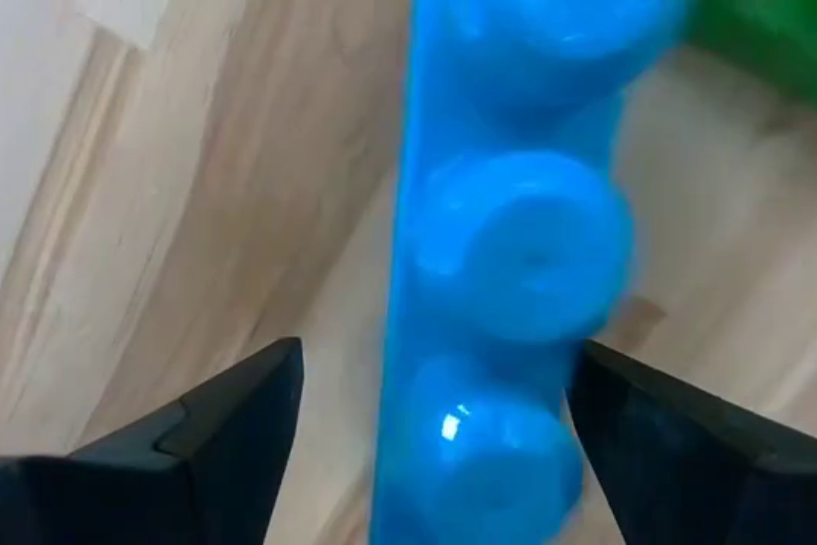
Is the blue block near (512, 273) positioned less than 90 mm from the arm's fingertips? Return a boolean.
true
